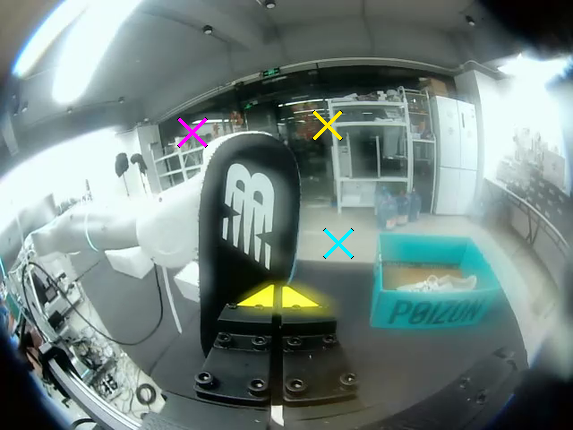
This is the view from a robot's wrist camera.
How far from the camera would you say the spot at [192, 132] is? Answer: 3.93 metres
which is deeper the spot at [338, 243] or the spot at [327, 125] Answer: The spot at [327, 125]
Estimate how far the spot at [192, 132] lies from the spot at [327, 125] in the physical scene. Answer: 3.14 metres
